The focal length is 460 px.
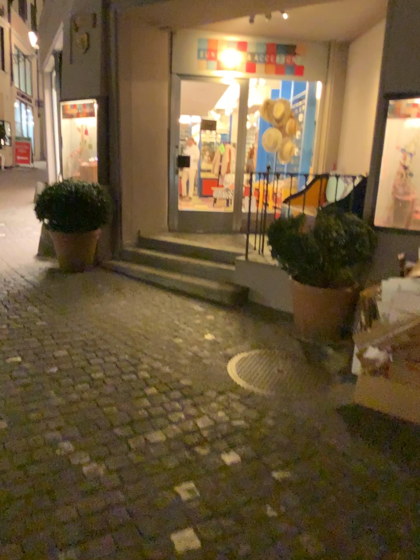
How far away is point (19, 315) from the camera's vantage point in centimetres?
374

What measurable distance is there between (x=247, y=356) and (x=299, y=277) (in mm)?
804

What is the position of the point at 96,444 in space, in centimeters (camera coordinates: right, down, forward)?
(-54, 82, 222)

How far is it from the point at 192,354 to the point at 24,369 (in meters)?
1.14

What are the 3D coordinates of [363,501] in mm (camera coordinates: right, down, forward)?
(662, 976, 1987)

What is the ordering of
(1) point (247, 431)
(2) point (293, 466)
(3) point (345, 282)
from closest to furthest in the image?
(2) point (293, 466)
(1) point (247, 431)
(3) point (345, 282)

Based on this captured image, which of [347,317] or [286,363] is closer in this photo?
[286,363]

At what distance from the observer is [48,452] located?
2.13m

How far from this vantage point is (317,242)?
146 inches

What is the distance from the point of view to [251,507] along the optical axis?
1879 millimetres

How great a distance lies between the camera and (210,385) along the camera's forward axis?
2.91 meters

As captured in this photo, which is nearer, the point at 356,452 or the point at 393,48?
the point at 356,452

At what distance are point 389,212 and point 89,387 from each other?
8.47 ft

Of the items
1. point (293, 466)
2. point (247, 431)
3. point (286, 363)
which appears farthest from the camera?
point (286, 363)

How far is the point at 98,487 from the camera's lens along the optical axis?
1937mm

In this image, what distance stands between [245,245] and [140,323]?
57.5 inches

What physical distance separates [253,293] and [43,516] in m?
3.05

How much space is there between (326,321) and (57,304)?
7.47 feet

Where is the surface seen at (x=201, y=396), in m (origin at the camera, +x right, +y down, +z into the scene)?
(-0.05, 0.73, 2.77)

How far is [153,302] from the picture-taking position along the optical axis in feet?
14.4

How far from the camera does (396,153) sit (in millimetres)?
3568

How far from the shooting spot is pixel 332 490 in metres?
2.05

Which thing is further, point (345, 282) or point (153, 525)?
point (345, 282)
